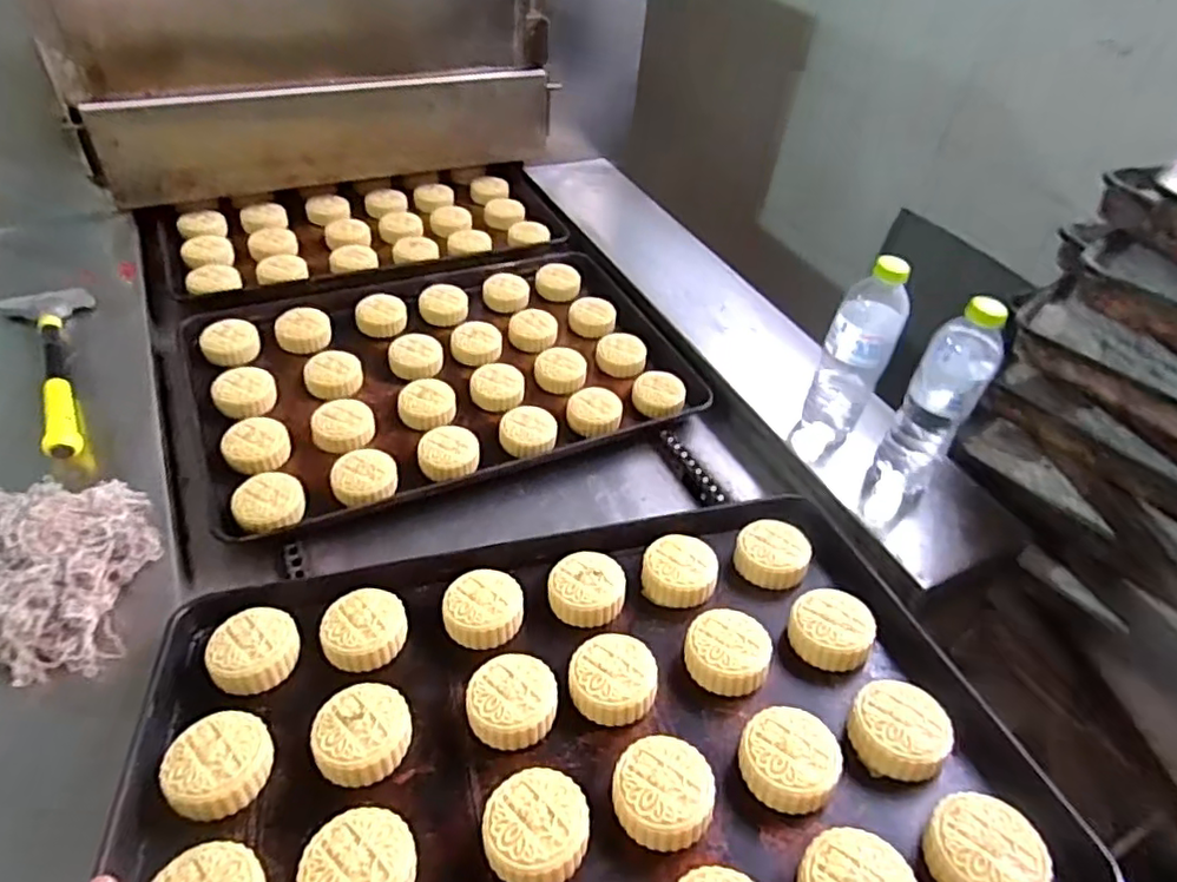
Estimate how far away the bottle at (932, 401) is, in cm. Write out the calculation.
Edges: (993, 297), (875, 533)
Physical size ≈ 27.4 cm
Apparent size = √((993 − 875)² + (533 − 297)²) = 264 px
Focal length ≈ 700 px
Distance from the camera = focal length × physical size / apparent size = 700 × 27.4 / 264 = 72.7 cm
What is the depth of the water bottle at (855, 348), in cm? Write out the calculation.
Edges: (898, 256), (806, 462)
Physical size ≈ 24.9 cm
Apparent size = √((898 − 806)² + (462 − 256)²) = 226 px
Distance from the camera = focal length × physical size / apparent size = 700 × 24.9 / 226 = 77.1 cm
